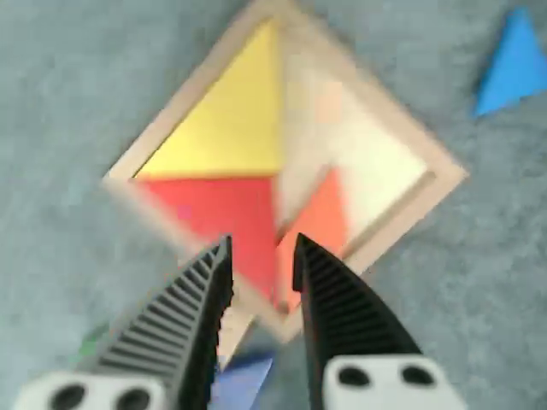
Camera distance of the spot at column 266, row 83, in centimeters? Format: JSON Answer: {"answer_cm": 16.4}
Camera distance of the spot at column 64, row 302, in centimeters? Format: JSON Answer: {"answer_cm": 20.4}
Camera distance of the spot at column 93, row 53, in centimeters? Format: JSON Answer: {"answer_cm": 17.1}
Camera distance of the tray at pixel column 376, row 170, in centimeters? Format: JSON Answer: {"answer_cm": 17.7}
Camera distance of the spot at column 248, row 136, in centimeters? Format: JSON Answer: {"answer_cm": 16.8}
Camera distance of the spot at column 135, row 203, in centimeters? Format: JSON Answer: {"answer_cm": 17.5}
